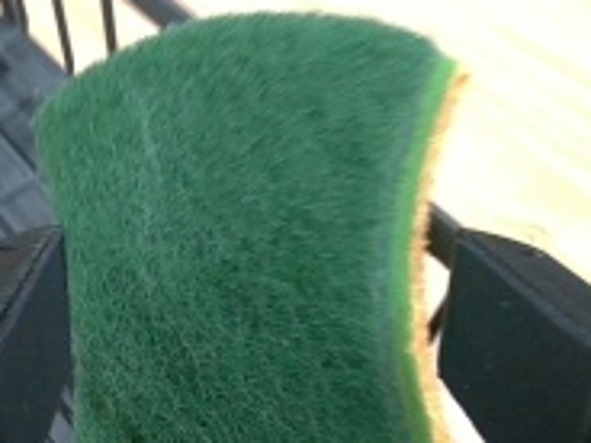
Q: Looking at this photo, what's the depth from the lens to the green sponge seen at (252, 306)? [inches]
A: about 4.3 in
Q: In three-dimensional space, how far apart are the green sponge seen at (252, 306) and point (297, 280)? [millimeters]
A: about 8 mm
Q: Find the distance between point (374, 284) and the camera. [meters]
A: about 0.099 m
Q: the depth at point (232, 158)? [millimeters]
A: about 112 mm
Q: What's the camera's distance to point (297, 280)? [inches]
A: about 4.2 in
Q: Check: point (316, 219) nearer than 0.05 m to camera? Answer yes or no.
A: no
